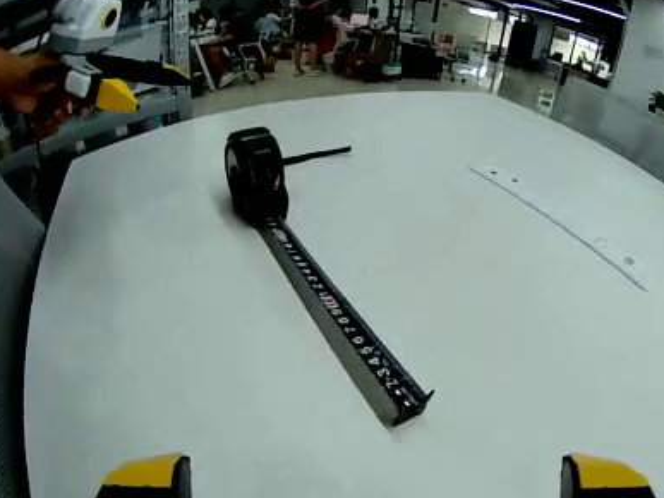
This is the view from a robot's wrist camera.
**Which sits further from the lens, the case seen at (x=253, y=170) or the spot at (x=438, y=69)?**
The farther one is the spot at (x=438, y=69).

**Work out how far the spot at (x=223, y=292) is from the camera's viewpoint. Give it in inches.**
11.1in, roughly.

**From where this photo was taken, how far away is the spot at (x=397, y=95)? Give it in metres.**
About 0.855m from the camera.

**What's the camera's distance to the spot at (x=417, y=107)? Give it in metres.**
Estimated at 0.768m.

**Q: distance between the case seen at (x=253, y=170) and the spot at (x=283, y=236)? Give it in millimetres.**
My estimate is 69mm.

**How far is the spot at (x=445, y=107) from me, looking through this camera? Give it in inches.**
The depth is 31.7in.

